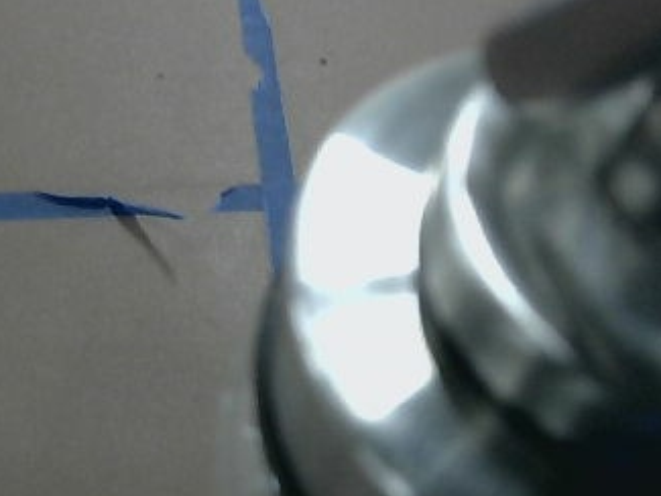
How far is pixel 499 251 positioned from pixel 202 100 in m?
0.173

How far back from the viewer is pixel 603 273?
0.151 meters

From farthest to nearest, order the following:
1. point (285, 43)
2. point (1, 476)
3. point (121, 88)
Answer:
point (285, 43) → point (121, 88) → point (1, 476)

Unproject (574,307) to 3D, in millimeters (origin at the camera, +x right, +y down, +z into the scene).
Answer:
(37, 9, 145)

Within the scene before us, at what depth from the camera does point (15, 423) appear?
0.744 ft

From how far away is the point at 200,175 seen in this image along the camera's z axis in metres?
0.281

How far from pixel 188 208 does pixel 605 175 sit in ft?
0.475

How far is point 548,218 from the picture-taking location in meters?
0.153

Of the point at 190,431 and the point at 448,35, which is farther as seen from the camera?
the point at 448,35

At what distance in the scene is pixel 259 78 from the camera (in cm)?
30.8

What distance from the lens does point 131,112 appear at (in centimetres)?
29.2

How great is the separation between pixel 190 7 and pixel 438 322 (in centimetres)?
21.3

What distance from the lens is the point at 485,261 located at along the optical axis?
0.146 metres

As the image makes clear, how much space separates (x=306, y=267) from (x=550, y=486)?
49 mm

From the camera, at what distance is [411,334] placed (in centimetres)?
14.7

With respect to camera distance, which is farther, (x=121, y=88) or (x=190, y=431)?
(x=121, y=88)

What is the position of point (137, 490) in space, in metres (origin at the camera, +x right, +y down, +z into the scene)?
(-0.046, 0.058, 0.221)

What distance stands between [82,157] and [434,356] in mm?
166

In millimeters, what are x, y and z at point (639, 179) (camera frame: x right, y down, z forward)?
(50, -11, 156)

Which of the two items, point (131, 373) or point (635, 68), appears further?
point (131, 373)

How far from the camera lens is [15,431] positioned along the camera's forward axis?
226 millimetres

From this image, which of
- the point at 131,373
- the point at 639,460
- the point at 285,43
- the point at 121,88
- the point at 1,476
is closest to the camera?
the point at 639,460
